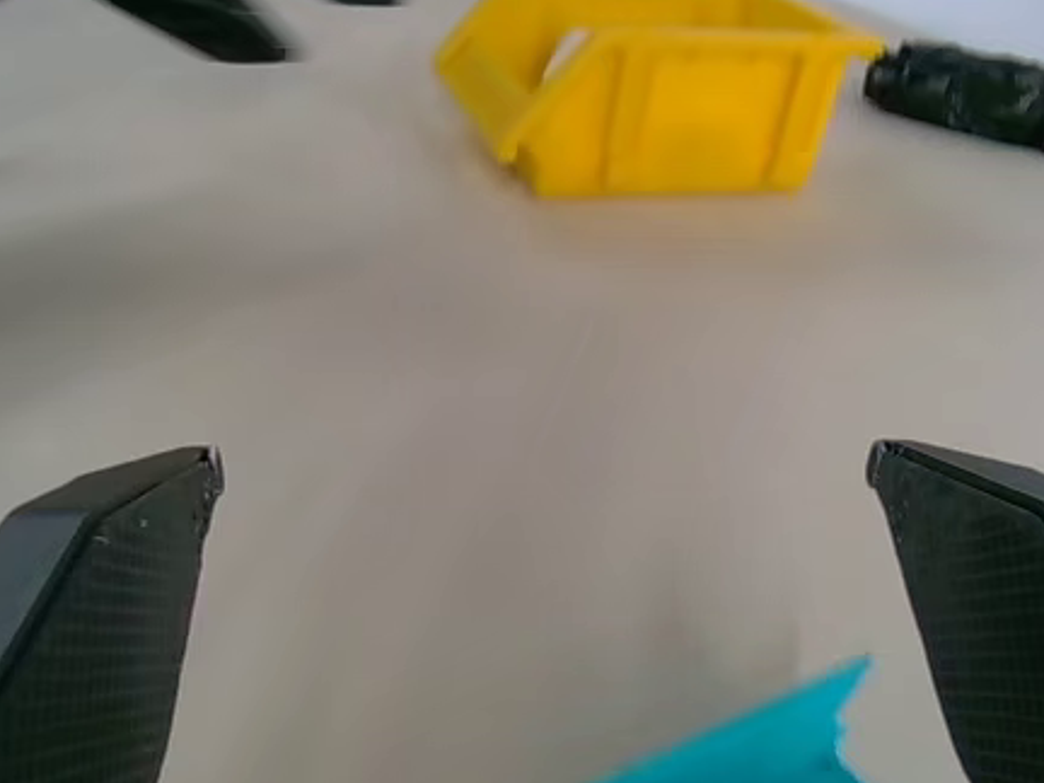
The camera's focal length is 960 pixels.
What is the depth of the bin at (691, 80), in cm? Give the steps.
Actual size ≈ 18.9 cm
Endpoints: (443, 80), (842, 80)
Apparent size = 842 - 443 = 399 px
Distance from the camera = focal length * actual size / apparent size = 960 * 18.9 / 399 = 45.5 cm
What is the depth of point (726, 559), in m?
0.26
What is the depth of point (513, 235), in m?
0.40
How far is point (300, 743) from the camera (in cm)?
19.8
